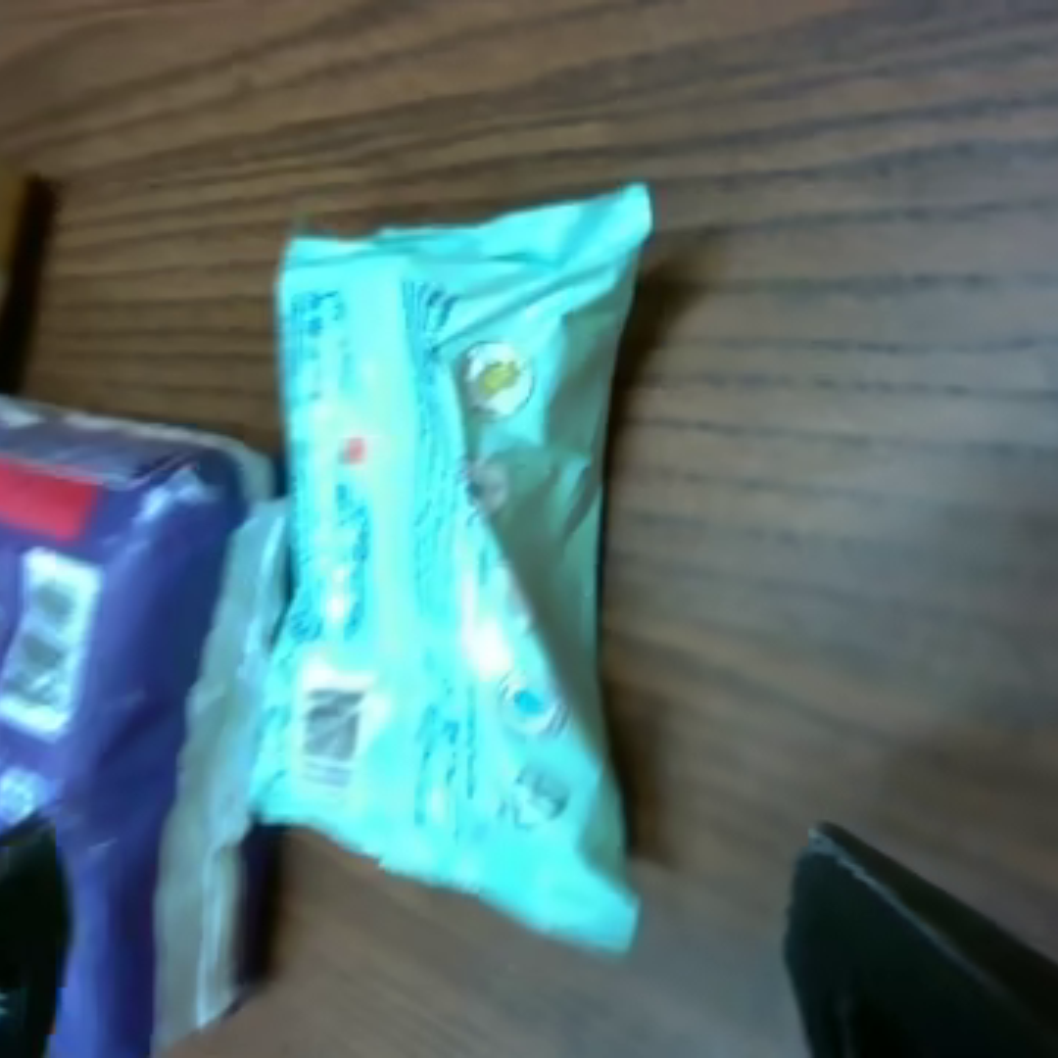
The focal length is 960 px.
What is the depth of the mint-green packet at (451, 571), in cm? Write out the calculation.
Actual size ≈ 12.1 cm
Endpoints: (445, 885), (459, 227)
Size in the image = √((459 − 445)² + (885 − 227)²) = 658 px
Distance = focal length × actual size / size in the image = 960 × 12.1 / 658 = 17.7 cm
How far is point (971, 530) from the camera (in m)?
0.150
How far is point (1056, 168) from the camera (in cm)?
14.4
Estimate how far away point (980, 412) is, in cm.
14.9
